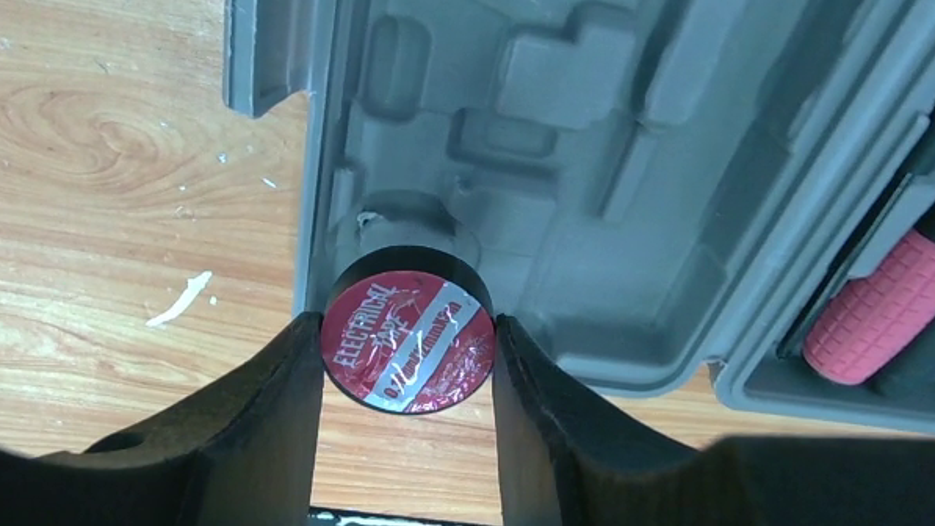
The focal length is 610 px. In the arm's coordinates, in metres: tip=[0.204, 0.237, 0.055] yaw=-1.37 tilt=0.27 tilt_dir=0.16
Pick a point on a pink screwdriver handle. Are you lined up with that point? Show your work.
Pink screwdriver handle: pixel (880, 312)
Spot straight below the gripper: (410, 332)
Gap right in the picture ≈ 0.135 m
Gap up in the picture ≈ -0.012 m, after correcting for the viewing angle (in raw pixels, the point is above the landing spot)
Picture right, in the arm's axes = (cos(yaw), sin(yaw)) = (cos(-1.37), sin(-1.37)) = (0.199, -0.980)
Picture up, in the arm's axes = (-sin(yaw), cos(yaw)) = (0.980, 0.199)
Move = gap right · picture right + gap up · picture up = 0.135 · (0.199, -0.980) + (-0.012) · (0.980, 0.199) = (0.015, -0.135) m
Goal = tip + move = (0.204, 0.237) + (0.015, -0.135) = (0.219, 0.102) m
Length of the move = √(0.015² + (-0.135)²) = 0.136 m
Lined up (within 0.02 m)? 0.136 ≥ 0.02, so no
